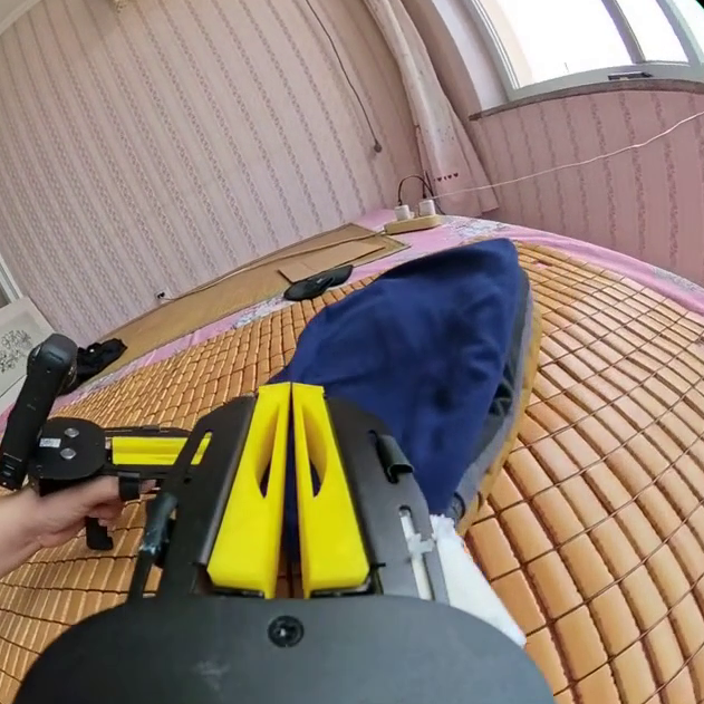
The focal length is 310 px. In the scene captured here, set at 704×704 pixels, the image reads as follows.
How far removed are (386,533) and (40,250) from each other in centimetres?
230.5

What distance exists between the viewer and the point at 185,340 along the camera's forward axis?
2.603 feet

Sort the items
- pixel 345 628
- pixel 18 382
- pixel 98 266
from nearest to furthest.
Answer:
pixel 345 628
pixel 18 382
pixel 98 266

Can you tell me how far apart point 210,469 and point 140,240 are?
6.211 ft

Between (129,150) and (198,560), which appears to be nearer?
(198,560)

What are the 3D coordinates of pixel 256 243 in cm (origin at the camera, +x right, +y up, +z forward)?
(-51.1, 61.1, 163.6)

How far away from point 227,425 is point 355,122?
6.145ft

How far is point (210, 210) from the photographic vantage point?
1489 millimetres

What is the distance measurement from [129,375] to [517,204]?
1824 millimetres

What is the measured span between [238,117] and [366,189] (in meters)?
0.785

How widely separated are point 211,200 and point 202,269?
39.4 cm

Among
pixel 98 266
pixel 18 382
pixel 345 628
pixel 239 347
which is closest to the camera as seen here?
pixel 345 628

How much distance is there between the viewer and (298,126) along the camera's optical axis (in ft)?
4.631

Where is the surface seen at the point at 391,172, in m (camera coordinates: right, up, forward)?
(0.254, 1.006, 1.639)

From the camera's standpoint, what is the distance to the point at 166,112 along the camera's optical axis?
1.180 m

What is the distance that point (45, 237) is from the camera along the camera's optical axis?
121.4 cm

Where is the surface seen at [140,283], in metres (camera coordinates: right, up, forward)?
(-1.215, 0.432, 1.536)

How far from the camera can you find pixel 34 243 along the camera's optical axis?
47.23 inches

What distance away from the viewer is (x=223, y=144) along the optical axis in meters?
1.353

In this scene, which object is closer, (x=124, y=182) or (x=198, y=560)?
(x=198, y=560)

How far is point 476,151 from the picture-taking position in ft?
5.060

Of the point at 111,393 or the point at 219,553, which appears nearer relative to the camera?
the point at 219,553

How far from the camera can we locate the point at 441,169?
1.464 m
